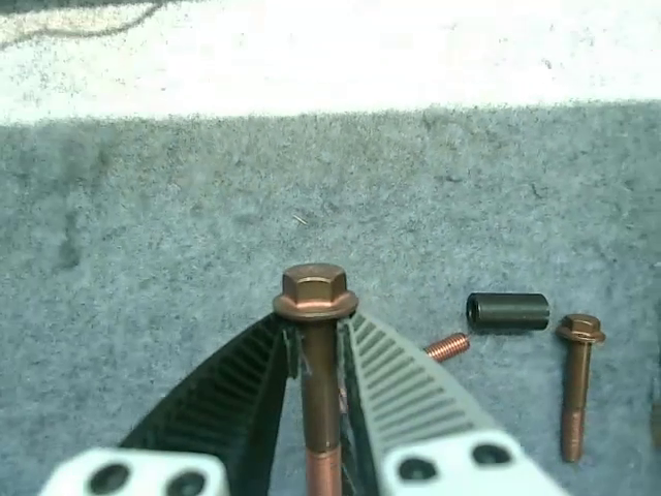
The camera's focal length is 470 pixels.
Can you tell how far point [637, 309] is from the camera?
231 millimetres
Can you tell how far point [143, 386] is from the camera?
232 millimetres
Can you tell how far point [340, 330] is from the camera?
114 millimetres
